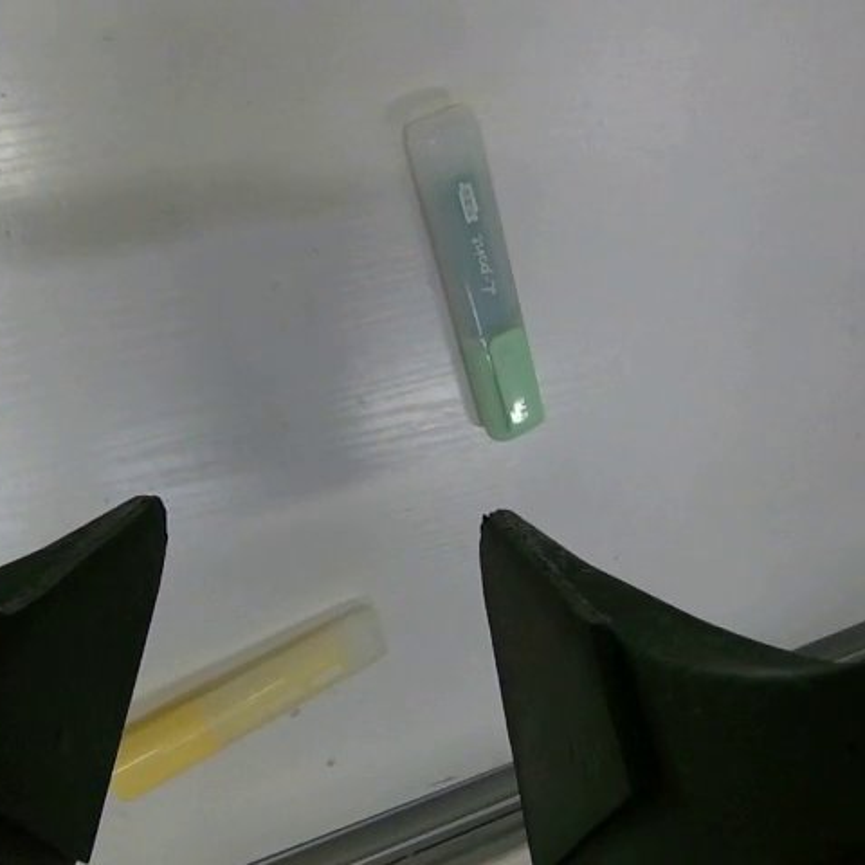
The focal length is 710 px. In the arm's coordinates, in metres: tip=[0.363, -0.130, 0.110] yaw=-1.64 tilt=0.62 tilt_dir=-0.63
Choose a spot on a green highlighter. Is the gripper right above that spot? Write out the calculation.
Green highlighter: pixel (446, 143)
Where the gripper would land: (226, 391)
Gap right in the picture ≈ 0.073 m
Gap up in the picture ≈ 0.077 m
Picture right, in the arm's axes = (cos(yaw), sin(yaw)) = (cos(-1.64), sin(-1.64)) = (-0.069, -0.998)
Picture up, in the arm's axes = (-sin(yaw), cos(yaw)) = (0.998, -0.069)
Move = gap right × picture right + gap up × picture up = 0.073 × (-0.069, -0.998) + 0.077 × (0.998, -0.069) = (0.072, -0.078) m
New position = tip + move = (0.363, -0.130) + (0.072, -0.078) = (0.435, -0.208) m
Length of the move = √(0.072² + (-0.078)²) = 0.106 m
Lined up (within 0.02 m)? 0.106 ≥ 0.02, so no
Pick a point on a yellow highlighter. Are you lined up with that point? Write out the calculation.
Yellow highlighter: pixel (269, 680)
Where the gripper would land: (226, 391)
Gap right in the picture ≈ 0.010 m
Gap up in the picture ≈ -0.118 m
Picture right, in the arm's axes = (cos(yaw), sin(yaw)) = (cos(-1.64), sin(-1.64)) = (-0.069, -0.998)
Picture up, in the arm's axes = (-sin(yaw), cos(yaw)) = (0.998, -0.069)
Move = gap right × picture right + gap up × picture up = 0.010 × (-0.069, -0.998) + (-0.118) × (0.998, -0.069) = (-0.118, -0.002) m
New position = tip + move = (0.363, -0.130) + (-0.118, -0.002) = (0.245, -0.132) m
Length of the move = √((-0.118)² + (-0.002)²) = 0.118 m
Lined up (within 0.02 m)? 0.118 ≥ 0.02, so no
